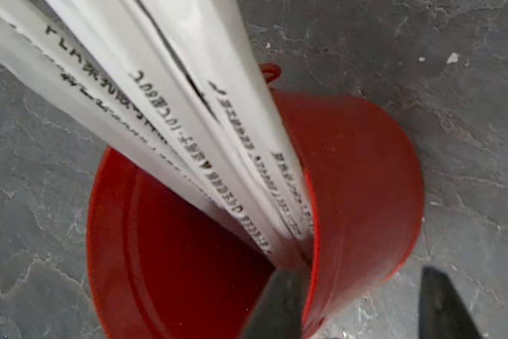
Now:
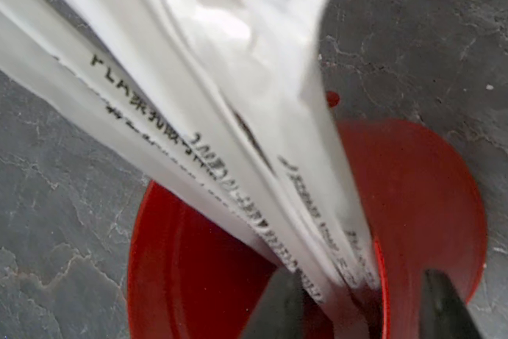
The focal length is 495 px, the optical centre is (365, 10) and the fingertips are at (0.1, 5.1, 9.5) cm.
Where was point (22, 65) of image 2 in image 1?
out of view
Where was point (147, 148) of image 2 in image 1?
[100, 114]
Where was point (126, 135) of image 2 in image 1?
[81, 102]
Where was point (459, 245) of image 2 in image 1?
[397, 200]
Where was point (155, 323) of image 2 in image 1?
[119, 297]
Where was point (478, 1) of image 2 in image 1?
out of view
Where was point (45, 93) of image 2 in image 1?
[4, 61]
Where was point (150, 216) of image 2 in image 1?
[108, 182]
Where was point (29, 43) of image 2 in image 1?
out of view
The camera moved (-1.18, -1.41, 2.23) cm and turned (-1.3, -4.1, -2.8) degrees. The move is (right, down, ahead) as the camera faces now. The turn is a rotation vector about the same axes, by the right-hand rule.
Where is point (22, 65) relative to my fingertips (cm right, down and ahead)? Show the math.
In image 1: out of view, so can't triangulate
Depth ≈ 10.6 cm
Right of the camera = (x - centre x) * depth / focal length = (22 - 365) * 10.6 / 495 = -7.3 cm
Down from the camera = (y - centre y) * depth / focal length = (65 - 10) * 10.6 / 495 = 1.2 cm
From the fingertips = (right, down, depth) - fingertips = (-7.3, 1.2, 10.6) - (0.1, 5.1, 9.5) = (-7.4, -3.9, 1.1) cm
Is that point where the fingertips would close? no
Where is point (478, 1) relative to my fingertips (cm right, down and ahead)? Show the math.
In image 1: out of view, so can't triangulate
Depth ≈ 24.2 cm
Right of the camera = (x - centre x) * depth / focal length = (478 - 365) * 24.2 / 495 = 5.5 cm
Down from the camera = (y - centre y) * depth / focal length = (1 - 10) * 24.2 / 495 = -0.4 cm
From the fingertips = (right, down, depth) - fingertips = (5.5, -0.4, 24.2) - (0.1, 5.1, 9.5) = (5.4, -5.5, 14.7) cm
Is that point where the fingertips would close? no
